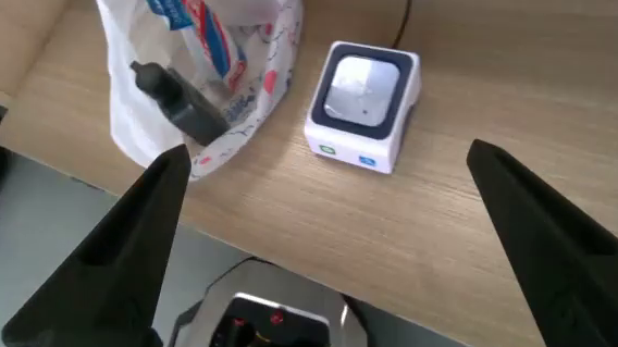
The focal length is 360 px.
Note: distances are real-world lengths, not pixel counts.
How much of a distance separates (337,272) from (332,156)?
0.12 m

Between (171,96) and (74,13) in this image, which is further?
(74,13)

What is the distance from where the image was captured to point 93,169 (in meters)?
0.46

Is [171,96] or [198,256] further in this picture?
[198,256]

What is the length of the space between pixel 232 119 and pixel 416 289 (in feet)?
0.92

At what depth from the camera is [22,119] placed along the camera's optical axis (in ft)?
1.75

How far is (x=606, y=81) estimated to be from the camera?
0.35m

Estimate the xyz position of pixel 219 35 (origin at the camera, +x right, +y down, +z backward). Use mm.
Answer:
(-106, -164, -419)

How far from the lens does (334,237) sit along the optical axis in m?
0.36

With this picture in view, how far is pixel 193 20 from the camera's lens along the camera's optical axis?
1.199 feet

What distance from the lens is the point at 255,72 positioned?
0.46m

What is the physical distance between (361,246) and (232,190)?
15.7cm

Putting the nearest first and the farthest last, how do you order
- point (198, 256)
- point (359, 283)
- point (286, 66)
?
point (359, 283) → point (286, 66) → point (198, 256)

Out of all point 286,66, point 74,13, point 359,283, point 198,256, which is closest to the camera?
point 359,283

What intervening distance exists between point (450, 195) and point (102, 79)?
1.630 feet

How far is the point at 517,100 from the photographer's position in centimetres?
36.3

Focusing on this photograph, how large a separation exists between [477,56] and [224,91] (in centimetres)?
29.5

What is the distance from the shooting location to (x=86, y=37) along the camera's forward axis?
558 millimetres

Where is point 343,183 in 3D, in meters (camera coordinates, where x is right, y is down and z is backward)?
(0.036, 0.010, -0.376)

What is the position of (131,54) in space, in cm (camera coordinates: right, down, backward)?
(-19.3, -12.9, -38.0)

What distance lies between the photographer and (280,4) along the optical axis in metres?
0.45

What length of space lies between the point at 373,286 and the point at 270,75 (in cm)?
25.8

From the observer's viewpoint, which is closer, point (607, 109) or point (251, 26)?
point (607, 109)
